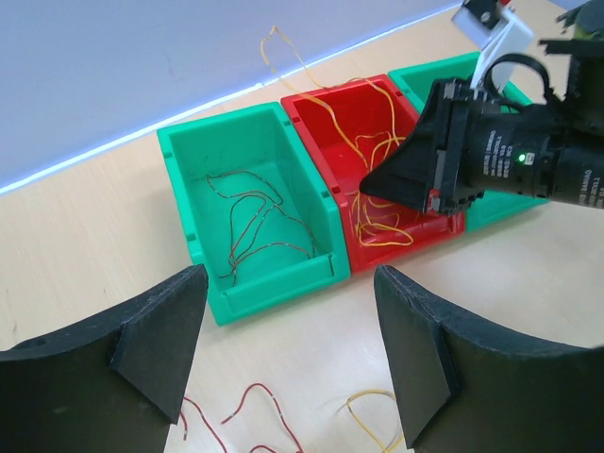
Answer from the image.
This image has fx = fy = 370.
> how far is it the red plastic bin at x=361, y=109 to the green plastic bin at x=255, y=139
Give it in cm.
About 11.5 centimeters
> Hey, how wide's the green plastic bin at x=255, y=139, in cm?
About 11.8 centimeters
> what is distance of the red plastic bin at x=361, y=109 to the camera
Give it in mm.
About 382 millimeters
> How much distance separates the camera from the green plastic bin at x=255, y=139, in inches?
About 14.4 inches
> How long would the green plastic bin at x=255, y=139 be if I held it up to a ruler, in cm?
About 18.0 centimeters
